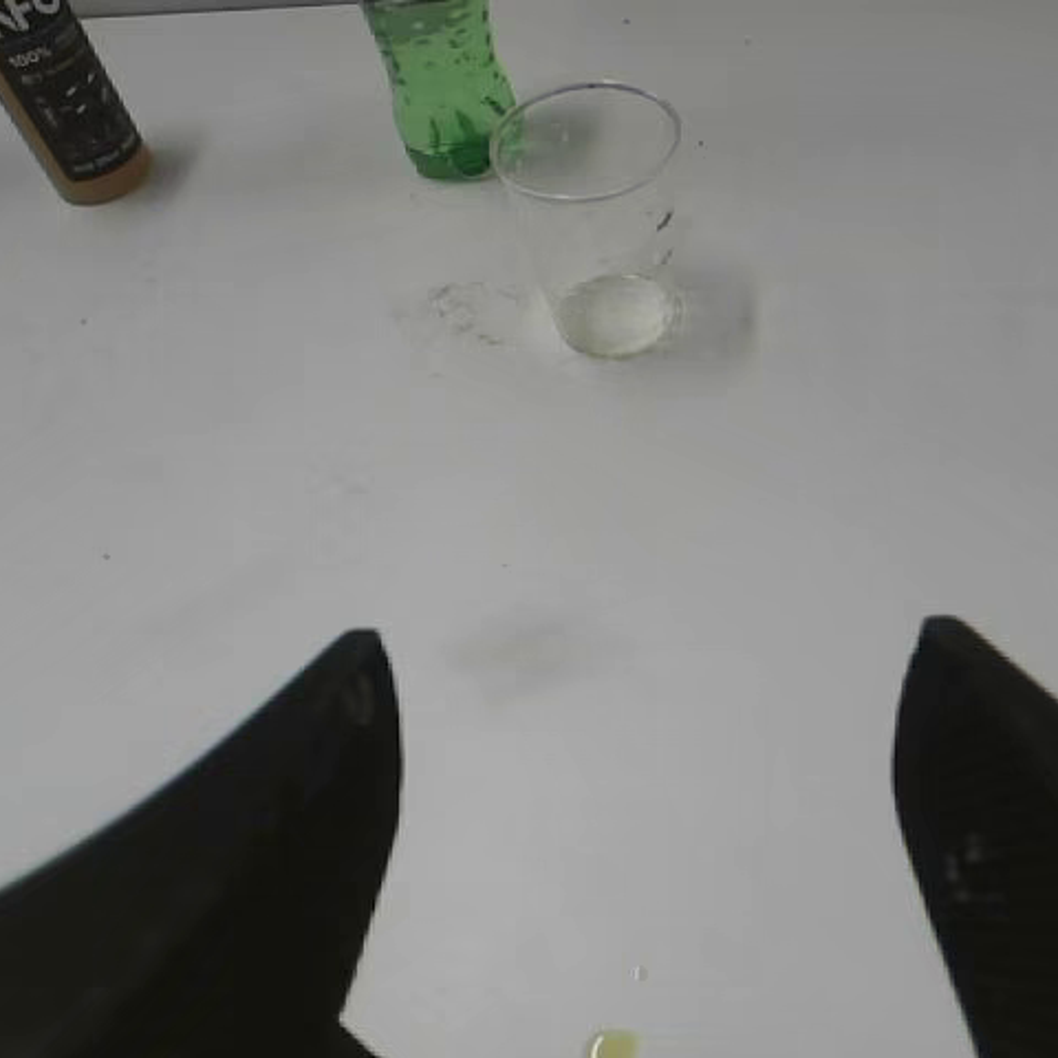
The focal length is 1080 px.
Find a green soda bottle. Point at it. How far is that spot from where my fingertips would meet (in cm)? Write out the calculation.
Where the fingertips would meet: pixel (651, 715), depth ≈ 12.1 cm
Green soda bottle: pixel (452, 93), depth ≈ 51.1 cm
Forward = object depth - fingertip depth = 51.1 - 12.1 = 39.0 cm
Right of the fingertips ≈ -9.7 cm
Down from the fingertips ≈ -21.1 cm
Straight-line distance = √(forward² + right² + down²) = √(39.0² + (-9.7)² + (-21.1)²) = 45.4 cm
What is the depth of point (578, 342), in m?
0.461
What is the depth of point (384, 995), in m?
0.322
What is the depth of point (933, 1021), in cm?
30.7
